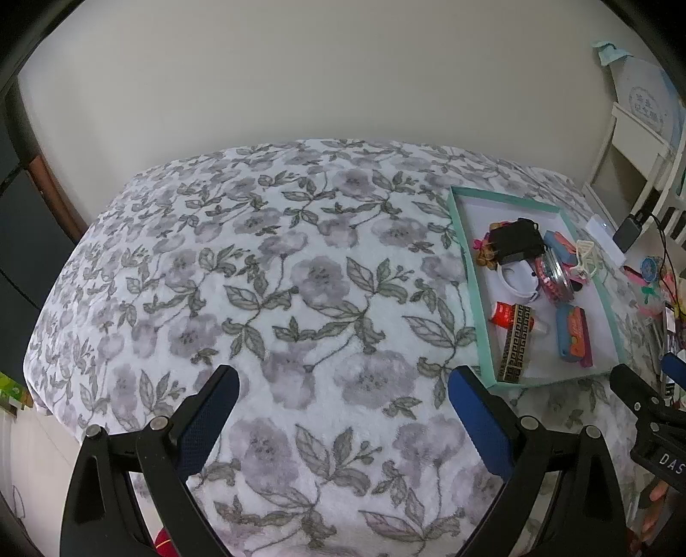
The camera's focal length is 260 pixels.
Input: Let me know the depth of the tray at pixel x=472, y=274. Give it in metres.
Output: The camera sees the tray at pixel x=472, y=274 at a depth of 0.266 metres.
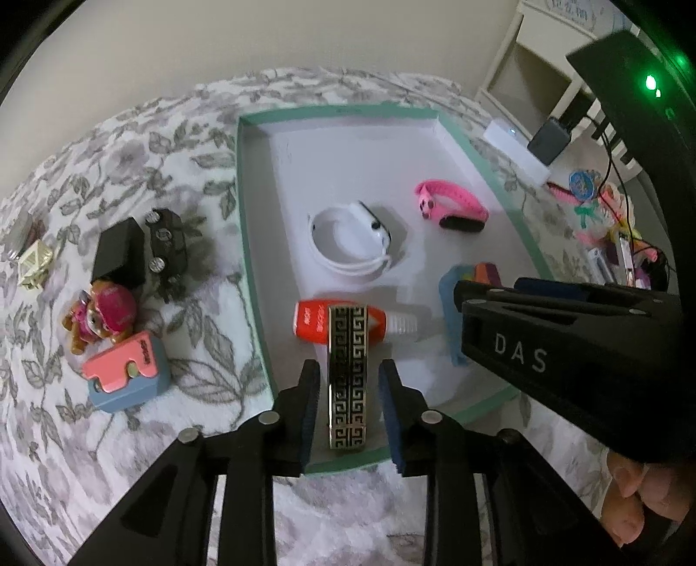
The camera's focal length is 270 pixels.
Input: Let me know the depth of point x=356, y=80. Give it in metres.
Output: The camera sees point x=356, y=80 at a depth of 0.306 metres.
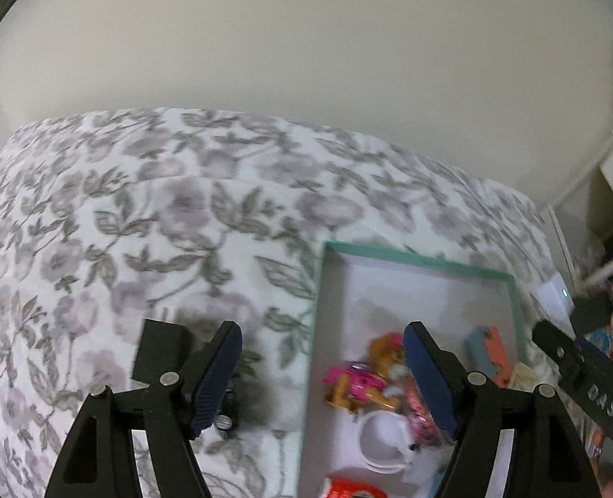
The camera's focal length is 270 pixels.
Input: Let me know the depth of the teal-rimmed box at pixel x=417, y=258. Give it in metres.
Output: The camera sees the teal-rimmed box at pixel x=417, y=258 at a depth of 0.233 metres.
